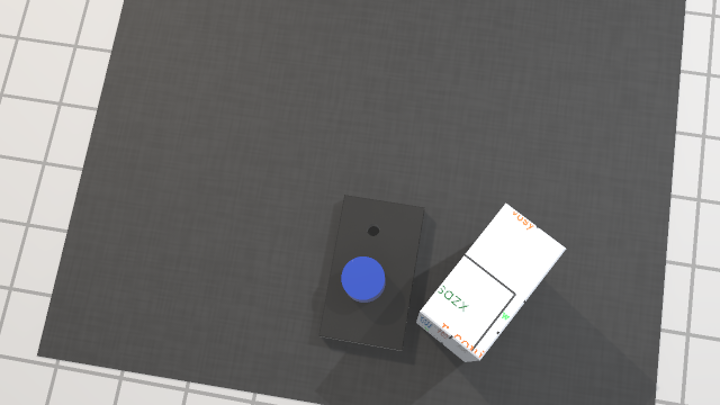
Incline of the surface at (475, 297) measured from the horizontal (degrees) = 0
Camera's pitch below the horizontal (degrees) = 77
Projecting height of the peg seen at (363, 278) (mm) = 17
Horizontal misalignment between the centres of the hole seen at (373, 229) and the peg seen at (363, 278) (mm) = 29
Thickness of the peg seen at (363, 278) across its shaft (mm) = 23
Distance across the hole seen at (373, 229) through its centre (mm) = 7
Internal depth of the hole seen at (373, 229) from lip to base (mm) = 8
